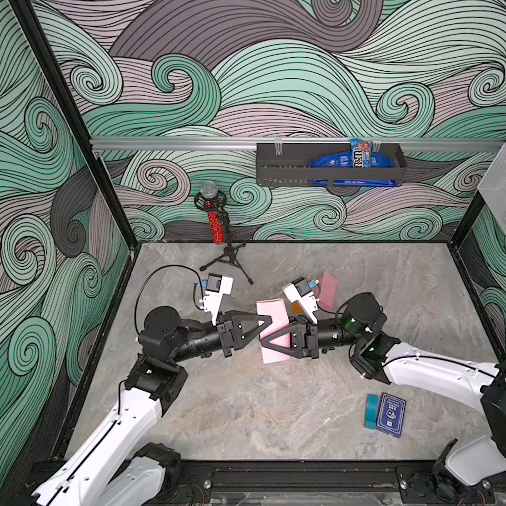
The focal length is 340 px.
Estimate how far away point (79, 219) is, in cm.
96.1
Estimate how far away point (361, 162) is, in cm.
90.8
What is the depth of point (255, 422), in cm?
84.0
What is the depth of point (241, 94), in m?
0.892
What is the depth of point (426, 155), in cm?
102.3
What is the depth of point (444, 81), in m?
0.864
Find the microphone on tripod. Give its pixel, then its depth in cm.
(209, 198), 101.6 cm
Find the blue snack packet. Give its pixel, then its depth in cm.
(361, 156), 91.7 cm
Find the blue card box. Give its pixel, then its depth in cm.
(392, 409), 83.9 cm
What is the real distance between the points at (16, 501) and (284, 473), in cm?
52.8
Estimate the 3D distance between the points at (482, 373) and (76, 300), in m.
0.966
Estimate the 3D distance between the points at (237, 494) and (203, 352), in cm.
36.1
